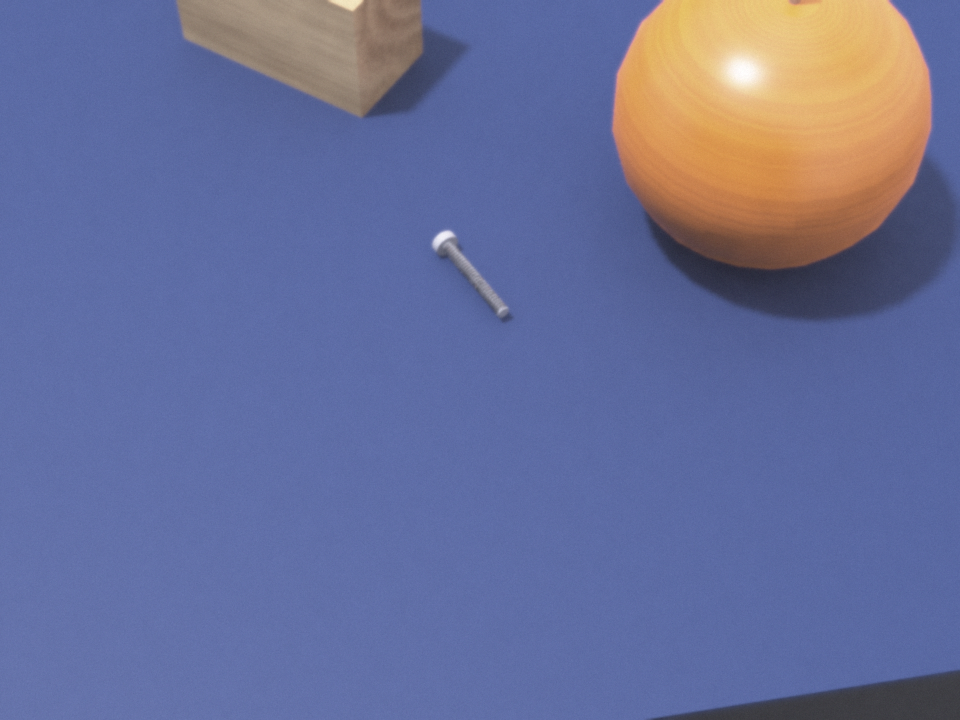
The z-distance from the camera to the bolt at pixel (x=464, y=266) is 326 millimeters.
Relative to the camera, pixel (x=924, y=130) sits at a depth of 301 millimeters.
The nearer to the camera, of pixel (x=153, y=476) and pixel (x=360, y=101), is pixel (x=153, y=476).
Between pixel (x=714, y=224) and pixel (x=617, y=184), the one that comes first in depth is pixel (x=714, y=224).
